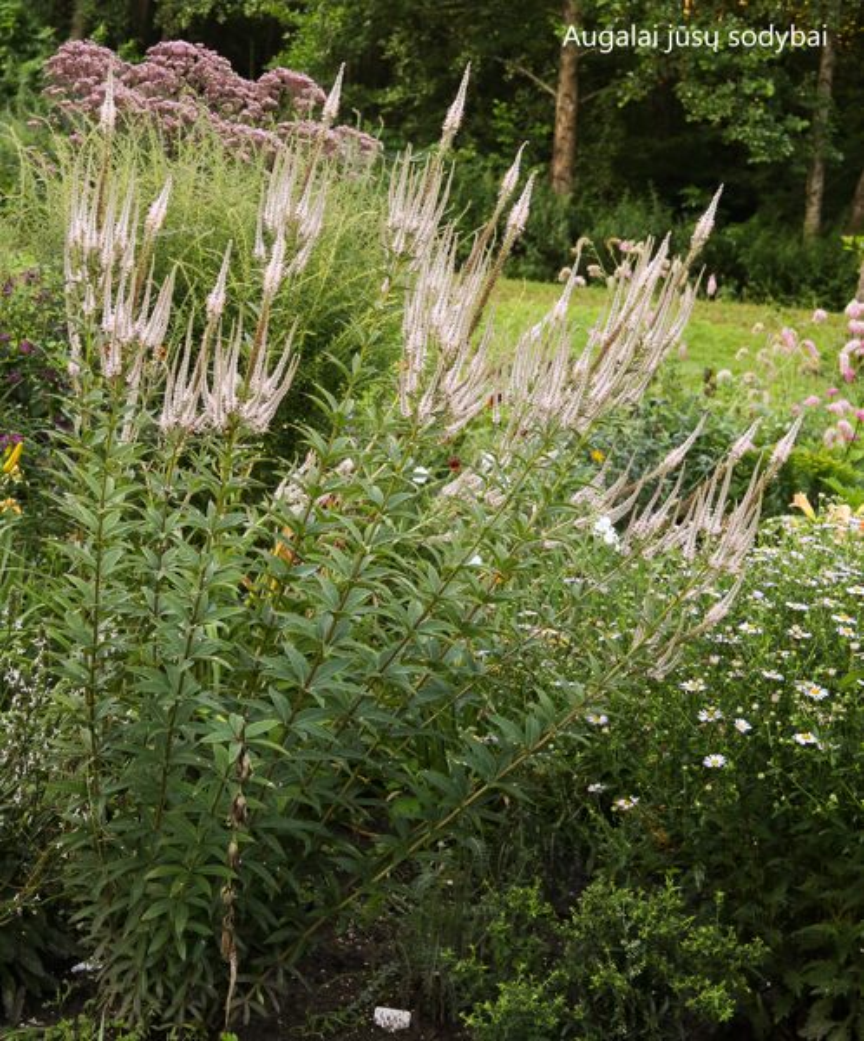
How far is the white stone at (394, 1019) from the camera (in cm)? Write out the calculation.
Edges: (372, 1017), (411, 1023)
Physical size ≈ 8.7 cm
Size in the image = sqrt((411 - 372)^2 + (1023 - 1017)^2) = 39 px
Focal length ≈ 1430 px
Depth = focal length * physical size / size in the image = 1430 * 8.7 / 39 = 319.0 cm
